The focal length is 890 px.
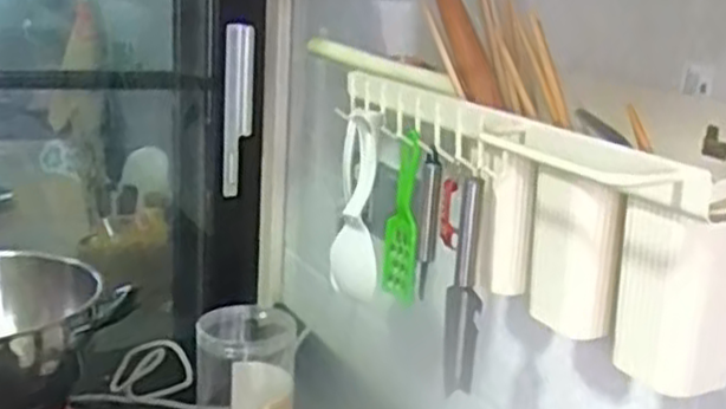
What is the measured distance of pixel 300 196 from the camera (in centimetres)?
128.9

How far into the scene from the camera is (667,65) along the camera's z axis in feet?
2.071

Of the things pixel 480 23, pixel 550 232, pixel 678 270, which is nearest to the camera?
pixel 678 270

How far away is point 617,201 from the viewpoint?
603 mm

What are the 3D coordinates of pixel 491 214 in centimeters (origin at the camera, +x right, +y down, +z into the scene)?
(10.5, 0.8, 72.3)

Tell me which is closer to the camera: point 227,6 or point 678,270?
point 678,270

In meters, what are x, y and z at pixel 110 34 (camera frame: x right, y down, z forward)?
(-0.470, -0.316, 1.679)

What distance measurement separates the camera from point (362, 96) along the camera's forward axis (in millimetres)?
852

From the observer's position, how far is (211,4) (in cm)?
140.4

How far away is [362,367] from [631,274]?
0.546 m

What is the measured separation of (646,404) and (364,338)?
0.475 m

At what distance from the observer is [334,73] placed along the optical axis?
1.214 m

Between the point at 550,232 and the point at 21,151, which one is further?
the point at 21,151

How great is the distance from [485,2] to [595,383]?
33.3cm

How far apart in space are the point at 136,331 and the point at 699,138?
91.6 cm

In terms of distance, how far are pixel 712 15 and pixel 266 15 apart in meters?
0.729

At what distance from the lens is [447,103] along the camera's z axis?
73.1 centimetres

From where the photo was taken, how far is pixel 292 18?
4.092 ft

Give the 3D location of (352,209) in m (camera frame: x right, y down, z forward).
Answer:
(-0.010, 0.005, 0.846)

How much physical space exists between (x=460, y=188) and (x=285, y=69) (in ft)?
2.056

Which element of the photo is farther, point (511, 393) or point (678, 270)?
point (511, 393)

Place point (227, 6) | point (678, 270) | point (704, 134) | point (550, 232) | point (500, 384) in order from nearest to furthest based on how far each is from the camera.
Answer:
point (678, 270) < point (704, 134) < point (550, 232) < point (500, 384) < point (227, 6)

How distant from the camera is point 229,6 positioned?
140.6 centimetres
